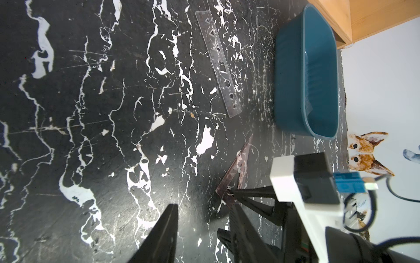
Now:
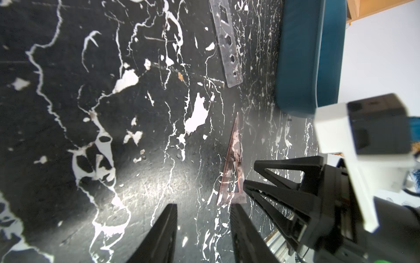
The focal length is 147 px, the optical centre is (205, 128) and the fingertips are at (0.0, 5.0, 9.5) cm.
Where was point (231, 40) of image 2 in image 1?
[229, 83]
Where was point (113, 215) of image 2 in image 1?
[149, 214]
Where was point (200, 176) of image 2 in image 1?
[210, 188]
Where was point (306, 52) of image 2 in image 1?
[294, 83]
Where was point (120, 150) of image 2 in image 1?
[153, 168]
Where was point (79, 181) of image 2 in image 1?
[130, 188]
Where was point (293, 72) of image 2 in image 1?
[285, 99]
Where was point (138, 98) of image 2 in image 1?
[164, 133]
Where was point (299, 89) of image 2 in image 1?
[292, 113]
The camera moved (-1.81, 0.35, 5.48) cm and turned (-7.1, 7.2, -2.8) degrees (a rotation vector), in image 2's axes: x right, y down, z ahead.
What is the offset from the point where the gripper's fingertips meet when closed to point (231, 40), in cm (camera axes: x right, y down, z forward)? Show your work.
Match in image 1: (229, 83)
Lens distortion: small, but non-square pixels can throw off triangulation
Depth by eye ≈ 18.4 cm
Right of the camera ≈ 3.3 cm
Down from the camera ≈ -10.4 cm
From the fingertips = (right, down, depth) − fingertips = (3.3, -10.4, 18.4) − (0.0, 5.0, 9.5) = (3.3, -15.4, 8.9) cm
Is that point where the fingertips would close? no
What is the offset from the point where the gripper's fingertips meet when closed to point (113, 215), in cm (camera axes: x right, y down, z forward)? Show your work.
Match in image 1: (149, 214)
Lens distortion: small, but non-square pixels can throw off triangulation
Depth by eye ≈ 11.6 cm
Right of the camera ≈ -7.2 cm
Down from the camera ≈ 6.5 cm
From the fingertips = (right, down, depth) − fingertips = (-7.2, 6.5, 11.6) − (0.0, 5.0, 9.5) = (-7.2, 1.5, 2.1) cm
Is that point where the fingertips would close? no
